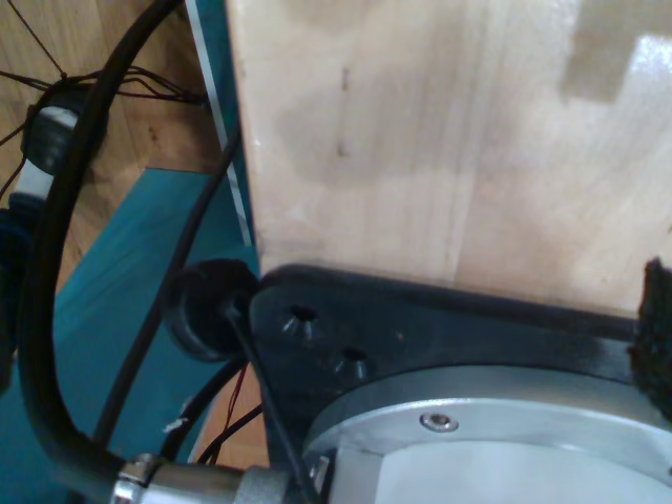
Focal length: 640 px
From where the picture was taken, the point at (x=340, y=350) is about 143 millimetres away.
Measured from the camera, the point at (x=632, y=34) is 87 millimetres away.
From the viewpoint of this photo, the point at (x=210, y=477) is 161 millimetres away.
